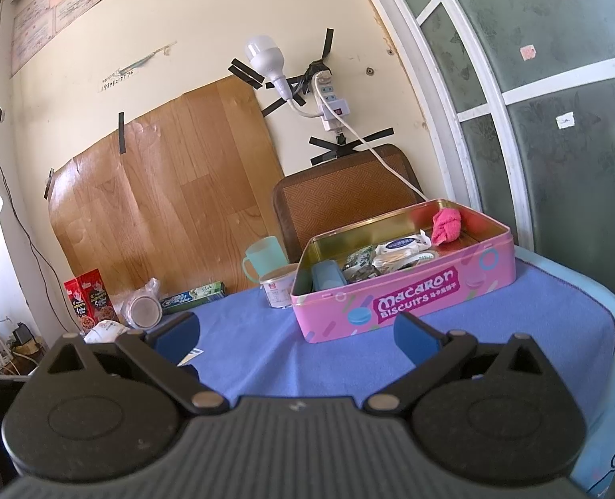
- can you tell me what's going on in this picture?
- a gripper is over a blue-covered table with an open pink biscuit tin holding a few items, plus a mug and some packets nearby.
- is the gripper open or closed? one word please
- open
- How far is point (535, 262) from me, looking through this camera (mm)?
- 328 mm
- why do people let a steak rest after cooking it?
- so it stays juicy
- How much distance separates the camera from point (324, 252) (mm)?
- 642 mm
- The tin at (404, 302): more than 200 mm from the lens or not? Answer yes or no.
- yes
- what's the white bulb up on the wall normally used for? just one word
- lighting
